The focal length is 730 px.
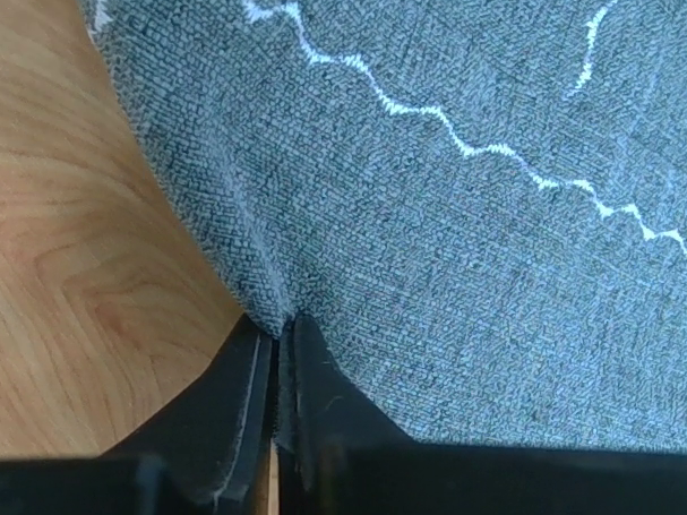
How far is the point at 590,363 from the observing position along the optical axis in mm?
196

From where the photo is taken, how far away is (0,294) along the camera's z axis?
4.90 inches

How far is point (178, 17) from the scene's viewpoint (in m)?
0.124

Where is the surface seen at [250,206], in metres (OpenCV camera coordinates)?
(-0.018, -0.010, 0.140)

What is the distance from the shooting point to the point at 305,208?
14.6 cm

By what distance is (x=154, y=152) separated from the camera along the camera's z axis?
12.7 centimetres

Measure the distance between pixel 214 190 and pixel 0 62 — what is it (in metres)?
0.042

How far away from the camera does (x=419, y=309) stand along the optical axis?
0.165m

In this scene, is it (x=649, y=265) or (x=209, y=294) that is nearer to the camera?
(x=209, y=294)

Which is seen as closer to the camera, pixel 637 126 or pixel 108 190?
pixel 108 190

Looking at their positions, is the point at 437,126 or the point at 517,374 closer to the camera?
the point at 437,126

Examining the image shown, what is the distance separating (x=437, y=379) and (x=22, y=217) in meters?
0.097

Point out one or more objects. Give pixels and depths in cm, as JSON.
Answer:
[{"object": "napkin", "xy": [576, 100], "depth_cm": 17.9}]

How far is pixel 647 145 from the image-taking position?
0.194 m

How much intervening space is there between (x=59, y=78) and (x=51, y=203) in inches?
0.86

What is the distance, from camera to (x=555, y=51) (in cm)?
17.3

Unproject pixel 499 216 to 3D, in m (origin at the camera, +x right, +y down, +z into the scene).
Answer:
(0.035, -0.009, 0.171)
